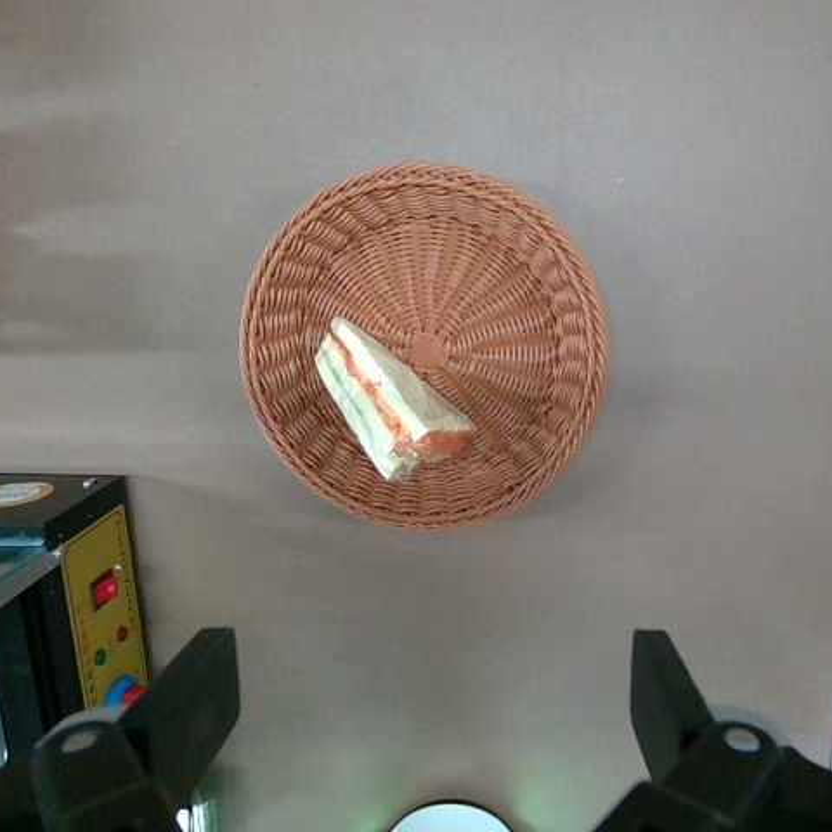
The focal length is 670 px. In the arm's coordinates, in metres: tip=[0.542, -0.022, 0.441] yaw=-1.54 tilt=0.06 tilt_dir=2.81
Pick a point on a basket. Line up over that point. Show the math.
Basket: at (437, 259)
Going straight down, the gripper lands at: (483, 375)
Gap right in the image ≈ -0.037 m
Gap up in the image ≈ 0.098 m
Image right, in the arm's axes = (cos(yaw), sin(yaw)) = (cos(-1.54), sin(-1.54)) = (0.031, -1.000)
Image up, in the arm's axes = (-sin(yaw), cos(yaw)) = (1.000, 0.031)
Move = gap right × image right + gap up × image up = -0.037 × (0.031, -1.000) + 0.098 × (1.000, 0.031) = (0.097, 0.040) m
Goal = tip + move = (0.542, -0.022) + (0.097, 0.040) = (0.639, 0.018) m
Distance to move = √(0.097² + 0.040²) = 0.105 m
Lined up before the move (within 0.02 m)? 0.105 ≥ 0.02, so no
